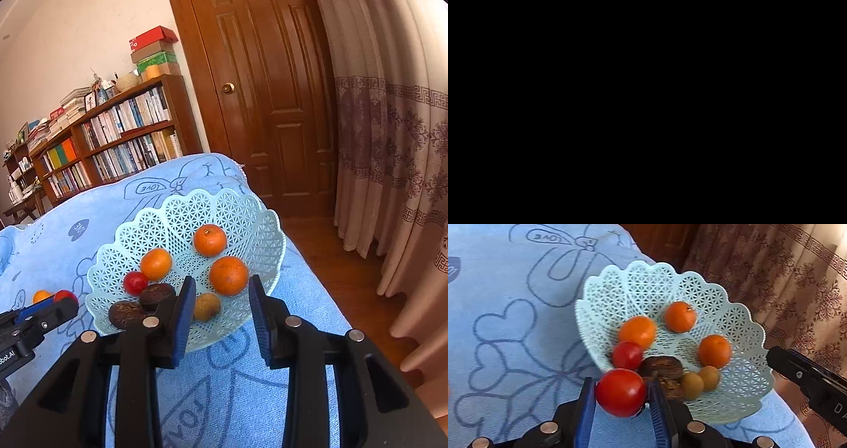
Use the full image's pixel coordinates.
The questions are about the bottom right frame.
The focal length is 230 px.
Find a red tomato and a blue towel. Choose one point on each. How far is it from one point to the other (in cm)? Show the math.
Red tomato: at (620, 393), depth ≈ 11.4 cm
Blue towel: at (474, 292), depth ≈ 24.1 cm
Difference in the image plane ≈ 19.7 cm
Depth difference = 24.1 - 11.4 = 12.7 cm
Total distance = √(difference in the image plane² + depth difference²) = √(19.7² + 12.7²) = 23.4 cm
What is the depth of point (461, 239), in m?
0.31
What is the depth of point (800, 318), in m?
0.66
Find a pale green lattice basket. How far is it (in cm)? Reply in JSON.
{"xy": [743, 322], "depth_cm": 26.0}
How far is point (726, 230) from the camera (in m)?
0.89
